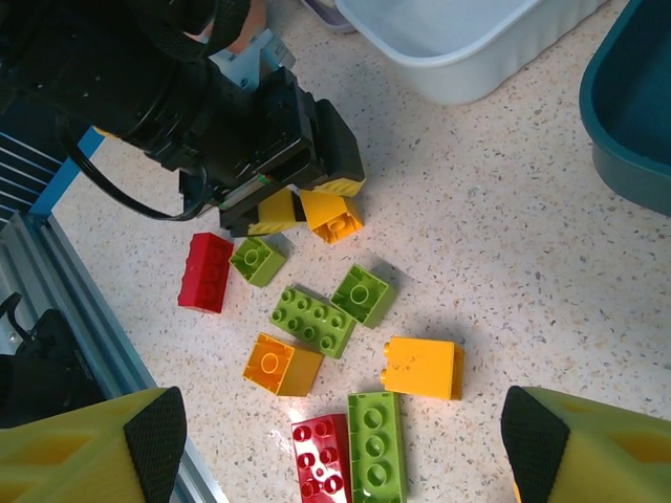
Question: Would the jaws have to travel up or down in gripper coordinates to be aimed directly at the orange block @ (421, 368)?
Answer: down

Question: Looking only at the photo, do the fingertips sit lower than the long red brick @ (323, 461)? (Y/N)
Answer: N

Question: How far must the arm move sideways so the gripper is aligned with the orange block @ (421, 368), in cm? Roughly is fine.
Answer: 5 right

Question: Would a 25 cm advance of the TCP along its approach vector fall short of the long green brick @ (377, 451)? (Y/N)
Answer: N

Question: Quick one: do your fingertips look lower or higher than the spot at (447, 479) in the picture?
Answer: higher

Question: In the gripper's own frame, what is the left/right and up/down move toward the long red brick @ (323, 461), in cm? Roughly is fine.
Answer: 1 left; 15 down

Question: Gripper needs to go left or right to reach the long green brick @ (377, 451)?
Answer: right

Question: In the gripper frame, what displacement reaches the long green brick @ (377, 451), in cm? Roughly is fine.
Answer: 2 right; 15 down; 10 forward

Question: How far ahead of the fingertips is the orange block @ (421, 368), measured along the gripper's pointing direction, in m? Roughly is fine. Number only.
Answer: 0.11

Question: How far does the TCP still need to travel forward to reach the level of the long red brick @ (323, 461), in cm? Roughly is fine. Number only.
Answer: 10

